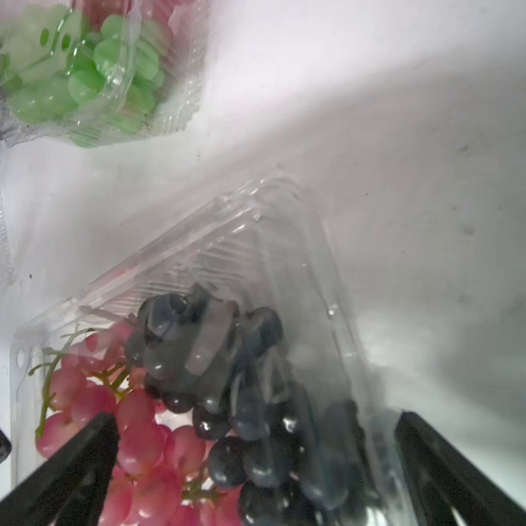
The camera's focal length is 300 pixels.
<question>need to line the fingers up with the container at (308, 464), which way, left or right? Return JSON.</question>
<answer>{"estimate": "right"}</answer>
